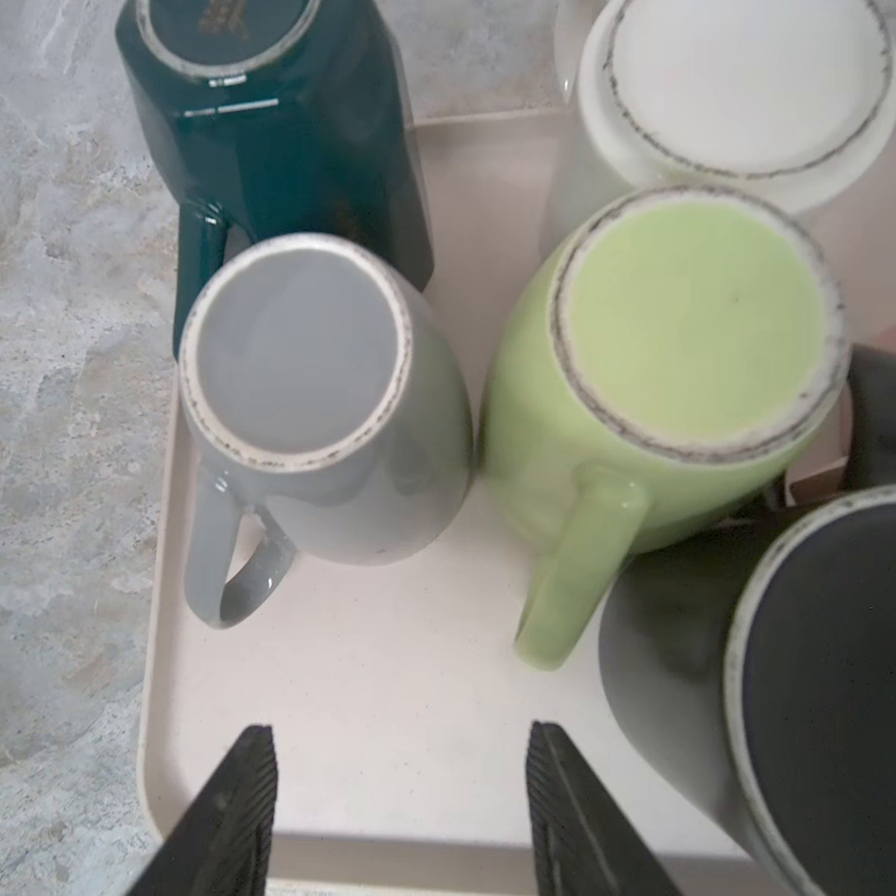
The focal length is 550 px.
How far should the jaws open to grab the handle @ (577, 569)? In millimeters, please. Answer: 17
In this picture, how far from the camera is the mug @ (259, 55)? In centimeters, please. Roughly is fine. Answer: 13
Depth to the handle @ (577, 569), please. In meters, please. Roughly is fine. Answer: 0.13
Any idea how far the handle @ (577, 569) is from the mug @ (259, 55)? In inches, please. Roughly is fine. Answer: 5
